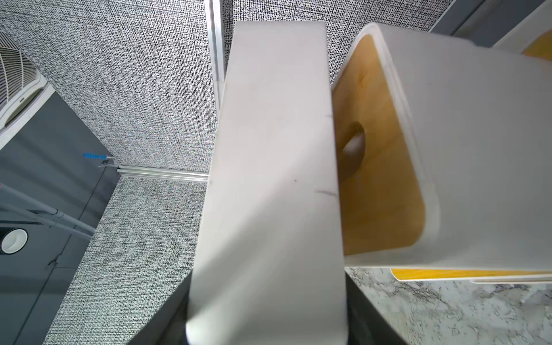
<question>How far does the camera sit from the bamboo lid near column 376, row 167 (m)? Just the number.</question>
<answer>0.094</answer>
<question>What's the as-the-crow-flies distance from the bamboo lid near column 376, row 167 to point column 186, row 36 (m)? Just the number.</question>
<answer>0.509</answer>
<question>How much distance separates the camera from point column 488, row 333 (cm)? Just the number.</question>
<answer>29.3</answer>
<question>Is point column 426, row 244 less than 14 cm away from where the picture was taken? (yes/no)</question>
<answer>Yes.</answer>
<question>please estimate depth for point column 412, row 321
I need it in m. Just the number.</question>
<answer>0.422</answer>
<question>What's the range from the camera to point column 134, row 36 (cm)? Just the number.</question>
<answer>44.5</answer>
